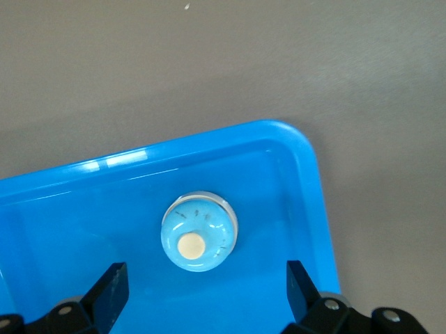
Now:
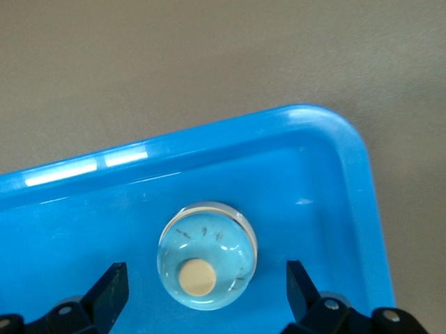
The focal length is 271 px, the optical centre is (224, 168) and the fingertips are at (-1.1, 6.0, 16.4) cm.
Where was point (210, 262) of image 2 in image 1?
[201, 235]
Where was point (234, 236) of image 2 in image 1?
[219, 216]
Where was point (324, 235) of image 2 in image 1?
[286, 215]
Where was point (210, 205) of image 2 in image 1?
[201, 194]
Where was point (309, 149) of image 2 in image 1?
[274, 153]
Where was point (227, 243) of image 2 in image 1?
[214, 222]
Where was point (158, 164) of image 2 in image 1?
[160, 163]
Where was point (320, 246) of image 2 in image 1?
[283, 224]
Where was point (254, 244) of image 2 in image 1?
[235, 223]
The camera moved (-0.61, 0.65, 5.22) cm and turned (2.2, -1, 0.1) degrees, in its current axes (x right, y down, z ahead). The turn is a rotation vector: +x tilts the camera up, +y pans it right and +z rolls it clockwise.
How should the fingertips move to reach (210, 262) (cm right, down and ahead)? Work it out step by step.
Match in image 1: (201, 235)
Lens distortion: small
Without the rotation = (201, 235) rotated by (-2.2, 1, -0.1) degrees = (206, 246)
Disparity in y = 246 - 262 = -16 px
Pixels from centre = 246 - 168 = 78 px
Depth = (focal length × move down - pixels from centre × move ahead) / disparity = (271 × 0.65 - 78 × 5.22) / (-16) = (176.15 - 407.16) / (-16) = -231.01 / (-16) = 14.4 cm
Right of the camera = (x - centre x) × depth / focal length = (210 - 224) × 14.4 / 271 = -0.7 cm
Down from the camera = (y - centre y) × depth / focal length = (262 - 168) × 14.4 / 271 = 5.0 cm
From the fingertips = (right, down, depth) - fingertips = (-0.7, 5.0, 14.4) - (-1.1, 6.0, 16.4) = (0.4, -1.0, -2.0) cm
Is that point where the fingertips would close? maybe
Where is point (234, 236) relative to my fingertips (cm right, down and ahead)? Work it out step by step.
Match in image 1: (219, 216)
Lens distortion: small, but the parallax is too slight for a reliable depth
Depth by eye ≈ 15.2 cm
Right of the camera = (x - centre x) × depth / focal length = (234 - 224) × 15.2 / 271 = 0.6 cm
Down from the camera = (y - centre y) × depth / focal length = (236 - 168) × 15.2 / 271 = 3.8 cm
From the fingertips = (right, down, depth) - fingertips = (0.6, 3.8, 15.2) - (-1.1, 6.0, 16.4) = (1.7, -2.2, -1.2) cm
Is that point where the fingertips would close? no
